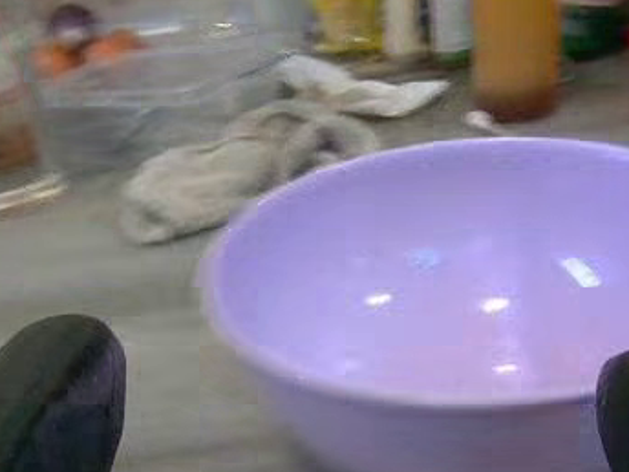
What is the distance between the camera and the lilac bowl at pixel (489, 308) in centimetres? Reply in plain English.
The depth of the lilac bowl at pixel (489, 308) is 24.0 cm.
What is the distance between the camera and the point at (328, 178) in centimetres? Reply in plain English.
The depth of the point at (328, 178) is 25.0 cm.
What is the distance between the camera and the point at (59, 97) in centimetres? Reply in plain English.
The depth of the point at (59, 97) is 47.0 cm.
